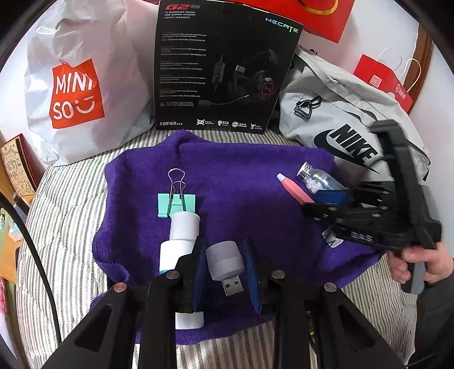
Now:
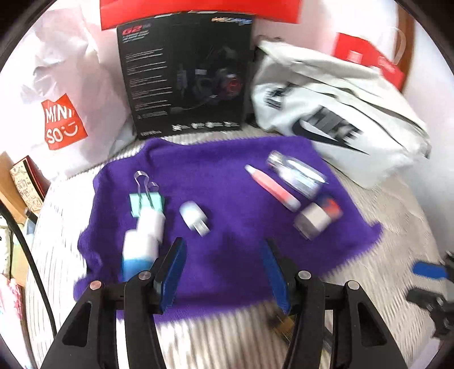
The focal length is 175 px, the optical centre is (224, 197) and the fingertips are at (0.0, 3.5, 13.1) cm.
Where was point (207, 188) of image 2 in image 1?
[238, 191]
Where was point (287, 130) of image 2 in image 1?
[309, 141]
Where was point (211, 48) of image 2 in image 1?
[255, 48]
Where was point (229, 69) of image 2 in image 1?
[268, 72]
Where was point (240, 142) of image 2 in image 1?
[272, 147]
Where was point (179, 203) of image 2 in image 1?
[211, 205]
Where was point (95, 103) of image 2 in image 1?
[122, 78]
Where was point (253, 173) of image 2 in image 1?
[282, 181]
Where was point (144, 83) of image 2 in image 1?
[176, 68]
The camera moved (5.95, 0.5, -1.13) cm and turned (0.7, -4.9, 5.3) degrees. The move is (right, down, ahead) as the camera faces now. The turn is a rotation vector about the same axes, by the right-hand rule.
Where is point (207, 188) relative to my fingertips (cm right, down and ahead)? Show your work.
In image 1: (238, 191)
Lens distortion: small
Corrected for the turn = (238, 191) rotated by (-0.7, 4.9, -5.3) degrees = (253, 191)
Shift in x = 253 - 207 = 46 px
Pixels from centre = 253 - 224 = 29 px
Depth = (focal length · move right - pixels from centre · move ahead) / shift = (175 · 5.95 - 29 · (-1.13)) / 46 = (1041.25 - (-32.77)) / 46 = 1074.02 / 46 = 23.3 cm
Right of the camera = (x - centre x) · depth / focal length = (207 - 224) · 23.3 / 175 = -2.3 cm
Down from the camera = (y - centre y) · depth / focal length = (188 - 197) · 23.3 / 175 = -1.2 cm
From the fingertips = (right, down, depth) - fingertips = (-2.3, -1.2, 23.3) - (0.0, 3.5, 13.1) = (-2.3, -4.7, 10.2) cm
If I closed now, would that point be between the fingertips? no
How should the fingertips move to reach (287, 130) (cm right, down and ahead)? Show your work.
In image 1: (309, 141)
Lens distortion: too large to triangulate
Depth by eye ≈ 27.9 cm
Right of the camera ≈ 11.2 cm
Down from the camera ≈ -11.8 cm
From the fingertips = (right, down, depth) - fingertips = (11.2, -11.8, 27.9) - (0.0, 3.5, 13.1) = (11.2, -15.3, 14.8) cm
If I closed now, would that point be between the fingertips? no
